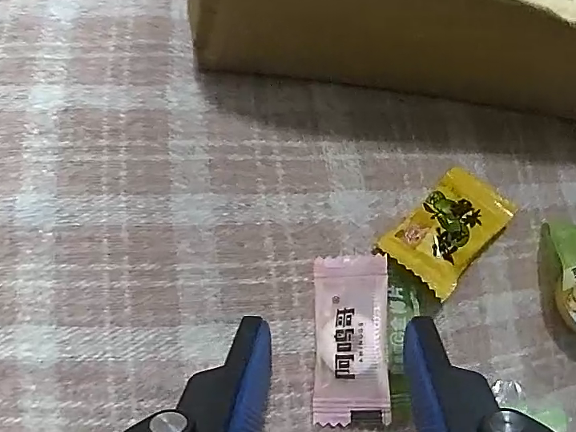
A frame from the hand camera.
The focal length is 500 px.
To reach the pink candy wrapper, the yellow packet would have to move horizontally in the image, toward the left.
direction to move the yellow packet to reach the cardboard box @ (277, 5), left or right: left
Sliding the yellow packet over to the pink candy wrapper would move it in the image in this vertical direction: down.
Sliding the cardboard box @ (277, 5) over to the pink candy wrapper would move it in the image in this vertical direction: down.
